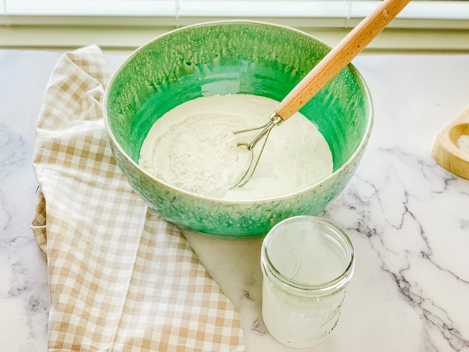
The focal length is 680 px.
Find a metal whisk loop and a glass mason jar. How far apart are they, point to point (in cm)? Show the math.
Metal whisk loop: pixel (252, 145), depth: about 74.8 cm
Glass mason jar: pixel (305, 279), depth: about 63.9 cm
Difference across the image: about 13.9 cm
Depth difference = 74.8 - 63.9 = 10.9 cm
Total distance = sqrt(difference across the image^2 + depth difference^2) = sqrt(13.9^2 + 10.9^2) = 17.7 cm
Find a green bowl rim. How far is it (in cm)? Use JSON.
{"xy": [239, 202], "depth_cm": 61.6}
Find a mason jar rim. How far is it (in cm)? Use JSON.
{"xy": [311, 287], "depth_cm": 58.2}
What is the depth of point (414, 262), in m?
0.710
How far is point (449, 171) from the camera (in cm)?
79.9
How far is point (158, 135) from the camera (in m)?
0.791
